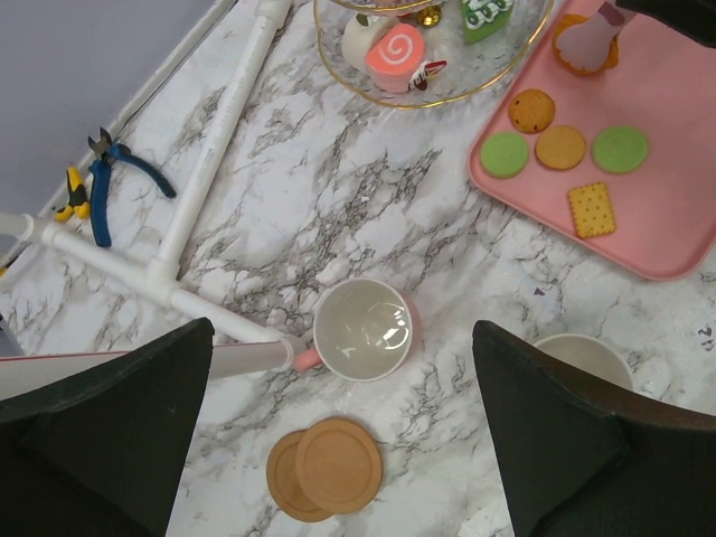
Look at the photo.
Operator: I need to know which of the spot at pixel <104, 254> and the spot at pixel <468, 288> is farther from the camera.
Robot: spot at pixel <104, 254>
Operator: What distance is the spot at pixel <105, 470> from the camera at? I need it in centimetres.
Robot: 8.7
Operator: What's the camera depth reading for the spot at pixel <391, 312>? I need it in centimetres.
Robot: 43.4
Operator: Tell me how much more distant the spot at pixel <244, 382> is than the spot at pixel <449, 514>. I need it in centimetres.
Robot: 7.3
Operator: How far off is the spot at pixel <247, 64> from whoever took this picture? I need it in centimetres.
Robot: 49.4
